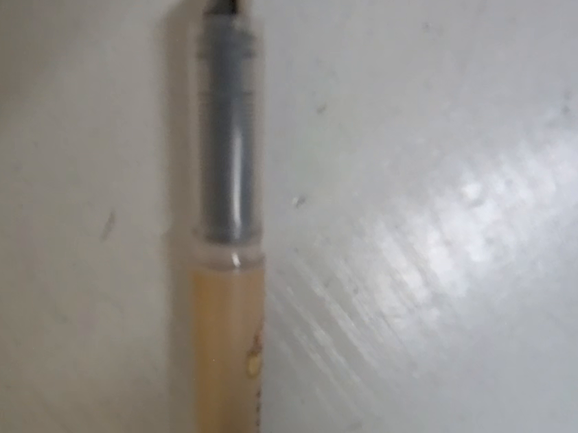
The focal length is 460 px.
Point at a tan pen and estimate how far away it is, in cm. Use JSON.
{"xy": [228, 230], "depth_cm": 6.8}
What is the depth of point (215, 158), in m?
0.067
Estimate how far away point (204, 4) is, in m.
0.063
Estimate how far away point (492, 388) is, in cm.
8.0
